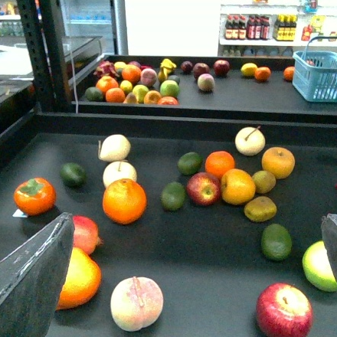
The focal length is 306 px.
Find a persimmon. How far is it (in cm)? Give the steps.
Location: (33, 195)
Opposite edges: (28, 180), (42, 212)
Apparent span = sqrt((42 - 28)**2 + (212 - 180)**2) = 35 px
True span ~ 8.5 cm
Depth = focal length * true span / apparent span = 306 * 8.5 / 35 = 74.3 cm
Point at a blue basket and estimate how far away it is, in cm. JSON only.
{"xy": [323, 75], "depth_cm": 151.1}
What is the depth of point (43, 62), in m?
1.057
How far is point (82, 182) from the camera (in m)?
0.829
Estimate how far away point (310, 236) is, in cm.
69.2
